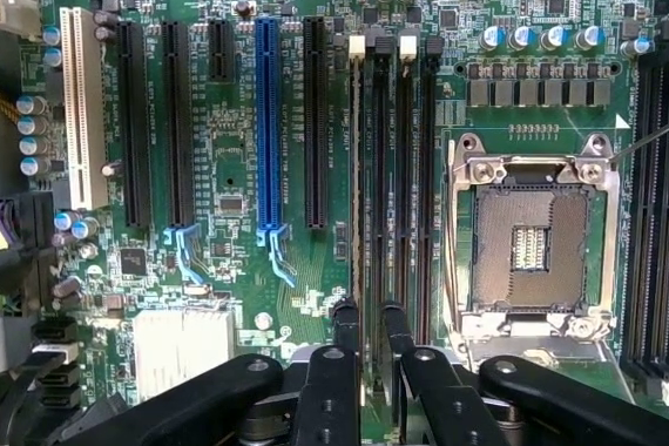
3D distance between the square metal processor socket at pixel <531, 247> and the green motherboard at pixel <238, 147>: 13.9 cm.
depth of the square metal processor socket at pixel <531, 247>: 20.6 cm.
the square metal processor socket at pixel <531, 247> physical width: 4.8 cm.
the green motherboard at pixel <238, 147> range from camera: 20.9 cm.
